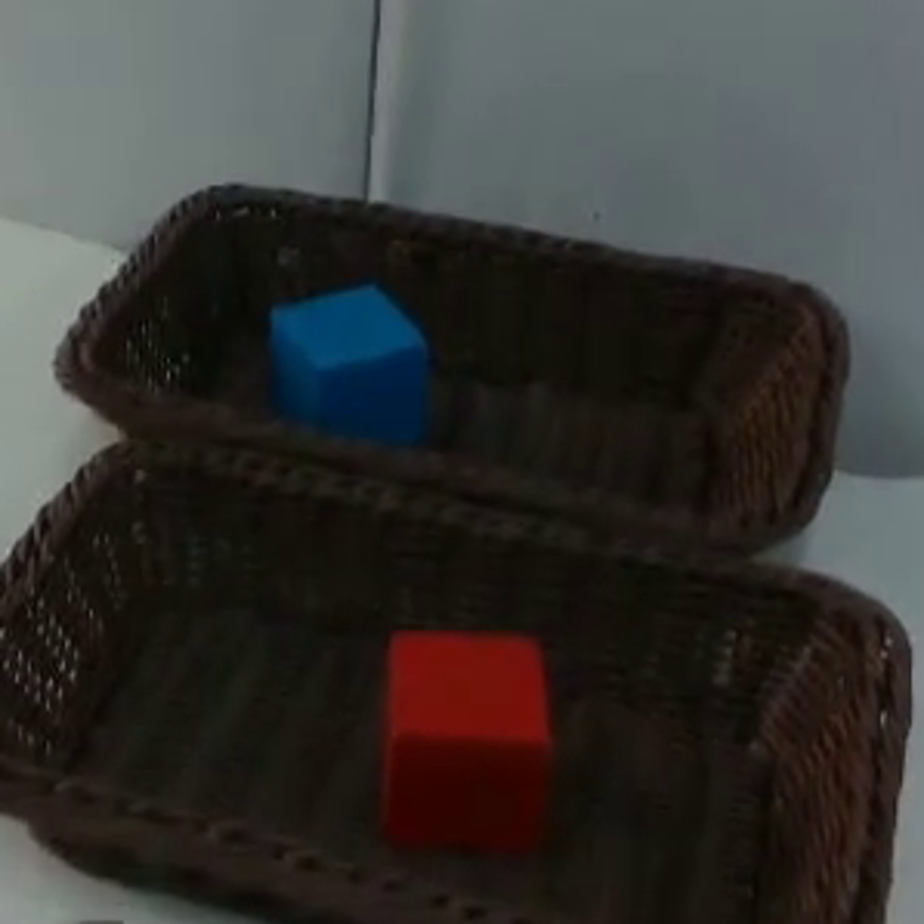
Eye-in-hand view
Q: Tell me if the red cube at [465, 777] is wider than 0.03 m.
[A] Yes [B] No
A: [A] Yes
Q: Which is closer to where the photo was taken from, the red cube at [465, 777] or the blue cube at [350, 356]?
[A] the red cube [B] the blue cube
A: [A] the red cube
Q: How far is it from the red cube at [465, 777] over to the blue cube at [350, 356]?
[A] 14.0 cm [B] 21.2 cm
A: [B] 21.2 cm
